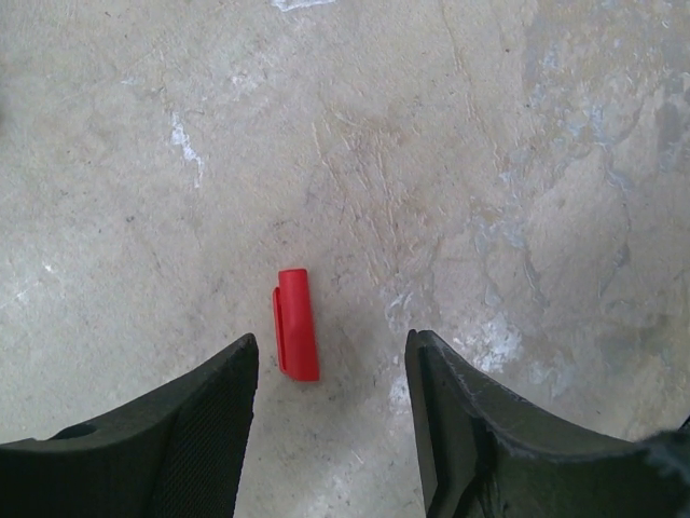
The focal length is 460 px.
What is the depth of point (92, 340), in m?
0.169
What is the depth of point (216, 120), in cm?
17.8
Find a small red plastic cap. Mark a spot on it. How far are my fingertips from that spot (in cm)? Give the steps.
Where the fingertips would meet: pixel (340, 339), depth ≈ 14.8 cm
Small red plastic cap: pixel (299, 364), depth ≈ 17.1 cm
Ahead = object depth − fingertip depth = 17.1 − 14.8 = 2.3 cm
Right of the fingertips ≈ -1.6 cm
Down from the fingertips ≈ 1.3 cm
Straight-line distance = √(ahead² + right² + down²) = √(2.3² + (-1.6)² + 1.3²) = 3.1 cm
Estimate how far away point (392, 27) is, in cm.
18.9
